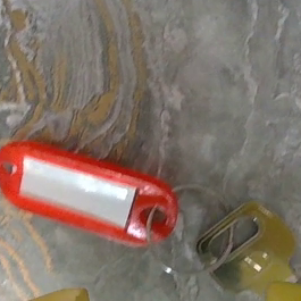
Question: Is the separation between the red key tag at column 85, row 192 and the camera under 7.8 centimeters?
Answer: no

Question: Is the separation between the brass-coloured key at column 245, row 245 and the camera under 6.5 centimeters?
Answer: no

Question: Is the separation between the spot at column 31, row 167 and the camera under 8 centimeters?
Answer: no

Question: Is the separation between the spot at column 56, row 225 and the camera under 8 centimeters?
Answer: no

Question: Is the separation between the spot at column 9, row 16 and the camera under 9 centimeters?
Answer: no

